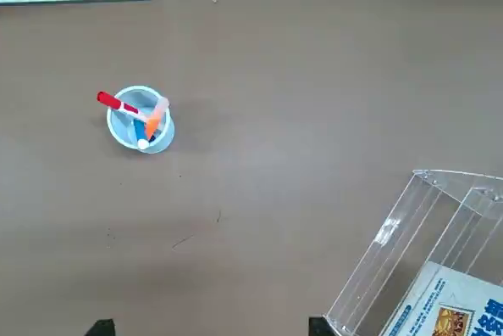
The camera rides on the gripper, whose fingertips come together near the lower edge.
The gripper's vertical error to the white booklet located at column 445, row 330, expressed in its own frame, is 14.6 centimetres down.
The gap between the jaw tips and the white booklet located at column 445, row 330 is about 42.3 centimetres.
